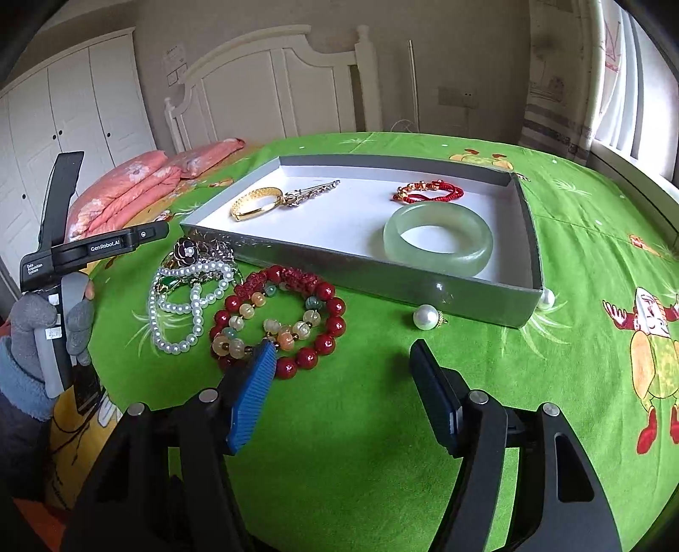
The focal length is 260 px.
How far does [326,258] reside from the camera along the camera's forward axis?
0.501 feet

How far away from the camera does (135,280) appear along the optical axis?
0.220 m

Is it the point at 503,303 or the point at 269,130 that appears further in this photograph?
the point at 269,130

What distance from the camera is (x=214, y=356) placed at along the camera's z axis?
0.139 meters

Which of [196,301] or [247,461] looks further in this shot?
[196,301]

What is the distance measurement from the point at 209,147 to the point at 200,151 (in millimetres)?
56

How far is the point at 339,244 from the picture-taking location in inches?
7.85

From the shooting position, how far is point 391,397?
4.39 inches

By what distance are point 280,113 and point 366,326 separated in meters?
1.390

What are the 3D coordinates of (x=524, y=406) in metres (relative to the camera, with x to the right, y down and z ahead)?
(0.088, 0.060, 0.092)

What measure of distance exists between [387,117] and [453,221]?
1.080 m

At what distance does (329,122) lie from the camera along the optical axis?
1104 mm

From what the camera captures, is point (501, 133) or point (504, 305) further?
point (501, 133)

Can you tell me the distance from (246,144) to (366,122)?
2.484 feet

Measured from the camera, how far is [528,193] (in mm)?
237

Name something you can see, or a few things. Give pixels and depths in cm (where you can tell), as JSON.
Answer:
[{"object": "gold bangle", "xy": [257, 203]}, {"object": "pearl necklace", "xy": [187, 306]}, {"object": "jade bangle", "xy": [437, 238]}, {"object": "dark red bead bracelet", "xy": [327, 293]}, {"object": "pearl earring", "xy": [427, 316], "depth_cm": 12.8}, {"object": "pale bead bracelet", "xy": [272, 327]}]

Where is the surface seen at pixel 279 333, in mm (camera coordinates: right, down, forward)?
(-34, 29, 138)

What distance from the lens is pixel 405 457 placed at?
0.293 feet
